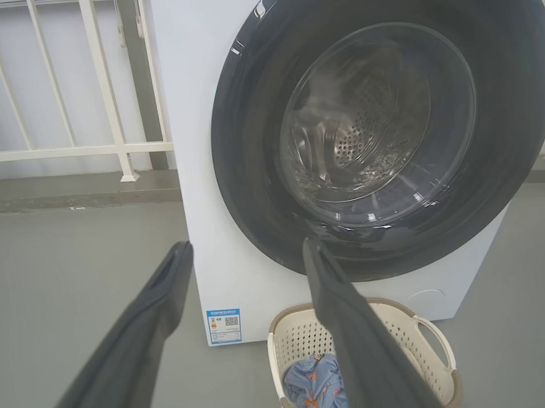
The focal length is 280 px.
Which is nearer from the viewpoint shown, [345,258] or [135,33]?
[345,258]

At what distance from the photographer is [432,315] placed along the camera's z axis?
2.170 feet

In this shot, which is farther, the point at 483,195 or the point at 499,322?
the point at 499,322

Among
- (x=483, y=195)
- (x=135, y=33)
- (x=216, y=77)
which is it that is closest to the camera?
(x=216, y=77)

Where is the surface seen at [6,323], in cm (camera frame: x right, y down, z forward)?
(-63.8, 29.0, 62.6)

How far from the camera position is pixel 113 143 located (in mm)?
1009

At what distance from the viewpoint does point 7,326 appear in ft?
2.037

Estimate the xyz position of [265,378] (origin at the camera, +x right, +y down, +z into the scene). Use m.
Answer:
(-0.015, 0.342, 0.558)

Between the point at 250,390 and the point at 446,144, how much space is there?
55.5 cm

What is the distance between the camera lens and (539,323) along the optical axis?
0.690m

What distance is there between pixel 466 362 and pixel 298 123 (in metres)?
0.599

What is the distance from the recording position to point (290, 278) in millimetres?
532

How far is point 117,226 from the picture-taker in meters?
0.961

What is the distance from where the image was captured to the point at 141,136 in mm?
1010

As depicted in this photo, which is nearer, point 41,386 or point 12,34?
point 41,386

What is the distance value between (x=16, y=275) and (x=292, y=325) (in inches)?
31.37

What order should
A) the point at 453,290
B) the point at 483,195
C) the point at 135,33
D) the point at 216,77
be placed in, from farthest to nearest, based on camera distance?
the point at 135,33
the point at 453,290
the point at 483,195
the point at 216,77

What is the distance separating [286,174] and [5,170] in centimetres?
121.3

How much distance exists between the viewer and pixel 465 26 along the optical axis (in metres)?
0.348

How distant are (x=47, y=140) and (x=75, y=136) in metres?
0.103

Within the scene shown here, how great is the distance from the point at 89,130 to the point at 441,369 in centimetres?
118.9

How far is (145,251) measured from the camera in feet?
2.825

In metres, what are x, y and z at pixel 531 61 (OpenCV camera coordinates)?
(0.326, -0.180, 0.358)
